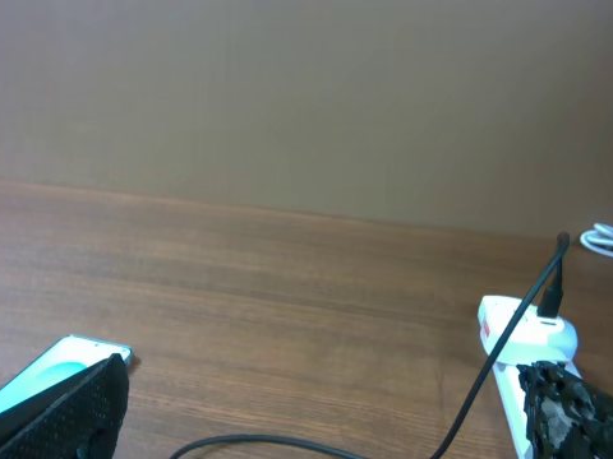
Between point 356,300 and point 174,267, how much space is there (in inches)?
8.46

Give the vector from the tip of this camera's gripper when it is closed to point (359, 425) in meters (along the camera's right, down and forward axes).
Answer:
(0.035, 0.110, 0.209)

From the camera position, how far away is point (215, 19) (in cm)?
55.1

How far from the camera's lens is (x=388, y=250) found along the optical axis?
1.815 ft

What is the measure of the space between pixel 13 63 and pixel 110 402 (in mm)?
718

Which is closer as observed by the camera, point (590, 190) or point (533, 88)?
point (533, 88)

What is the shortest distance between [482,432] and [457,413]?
0.022m

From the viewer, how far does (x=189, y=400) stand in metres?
0.318

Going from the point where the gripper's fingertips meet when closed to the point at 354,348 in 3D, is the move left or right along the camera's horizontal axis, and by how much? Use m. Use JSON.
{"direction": "right", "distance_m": 0.039}

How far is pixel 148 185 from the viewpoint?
67.5 centimetres

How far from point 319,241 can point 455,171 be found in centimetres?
22.1

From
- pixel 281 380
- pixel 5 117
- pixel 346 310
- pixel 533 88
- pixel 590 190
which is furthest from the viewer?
pixel 5 117

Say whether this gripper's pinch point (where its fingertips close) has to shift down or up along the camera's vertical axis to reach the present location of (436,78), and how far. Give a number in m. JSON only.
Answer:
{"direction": "up", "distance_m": 0.235}

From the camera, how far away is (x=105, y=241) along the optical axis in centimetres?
54.0

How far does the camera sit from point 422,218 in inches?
24.61

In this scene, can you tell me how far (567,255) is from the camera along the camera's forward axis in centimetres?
56.2

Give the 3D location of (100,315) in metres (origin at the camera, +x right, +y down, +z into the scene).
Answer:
(-0.197, 0.083, 0.405)

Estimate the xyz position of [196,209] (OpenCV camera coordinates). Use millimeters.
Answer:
(-167, -30, 640)

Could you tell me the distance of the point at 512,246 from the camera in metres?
0.578

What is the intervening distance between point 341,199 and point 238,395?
37.0 cm

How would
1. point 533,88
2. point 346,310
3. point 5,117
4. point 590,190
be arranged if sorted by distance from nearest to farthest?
point 346,310, point 533,88, point 590,190, point 5,117

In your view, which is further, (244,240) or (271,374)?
(244,240)

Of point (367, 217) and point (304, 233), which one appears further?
point (367, 217)

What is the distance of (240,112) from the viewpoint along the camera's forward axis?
1.968ft

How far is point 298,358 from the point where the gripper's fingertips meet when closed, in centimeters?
28.0

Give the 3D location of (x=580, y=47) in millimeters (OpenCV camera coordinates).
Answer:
(341, -227, 493)

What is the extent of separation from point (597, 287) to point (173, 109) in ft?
2.030
